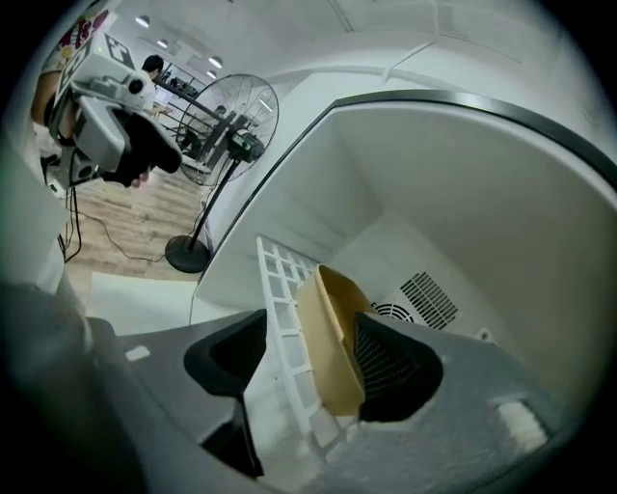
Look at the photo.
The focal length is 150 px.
Input: Which has more distance from the camera: the container seen at (333, 347) or pixel (387, 240)? Return JSON.
Output: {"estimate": "pixel (387, 240)"}
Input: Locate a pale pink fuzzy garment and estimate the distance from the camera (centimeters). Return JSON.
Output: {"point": null, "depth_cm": null}
Input: Quick check: how far is pixel (208, 294) from pixel (359, 216) in centimeters? Return JSON.
Output: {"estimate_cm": 33.3}
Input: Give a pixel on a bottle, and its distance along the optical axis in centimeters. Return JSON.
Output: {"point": null, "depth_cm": null}
Input: How much more distant from the viewpoint is pixel (348, 222) than pixel (305, 183) in centimeters? Return JSON.
Output: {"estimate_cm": 6.6}
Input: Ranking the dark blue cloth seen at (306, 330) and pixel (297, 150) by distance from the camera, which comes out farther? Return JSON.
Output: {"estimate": null}
